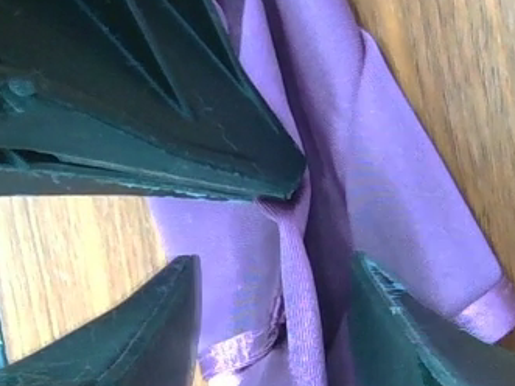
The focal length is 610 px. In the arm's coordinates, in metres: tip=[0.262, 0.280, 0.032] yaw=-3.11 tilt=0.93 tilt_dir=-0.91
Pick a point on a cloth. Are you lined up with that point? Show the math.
Cloth: pixel (377, 193)
Where the gripper would land if it went straight down: (274, 267)
Offset right in the picture ≈ 0.023 m
Offset up in the picture ≈ 0.018 m
Picture right, in the arm's axes = (cos(yaw), sin(yaw)) = (cos(-3.11), sin(-3.11)) = (-1.000, -0.032)
Picture up, in the arm's axes = (-sin(yaw), cos(yaw)) = (0.032, -1.000)
Move = offset right × picture right + offset up × picture up = 0.023 × (-1.000, -0.032) + 0.018 × (0.032, -1.000) = (-0.022, -0.019) m
New position = tip + move = (0.262, 0.280) + (-0.022, -0.019) = (0.240, 0.261) m
Distance to move = √((-0.022)² + (-0.019)²) = 0.029 m
Lined up (within 0.02 m)? 0.029 ≥ 0.02, so no
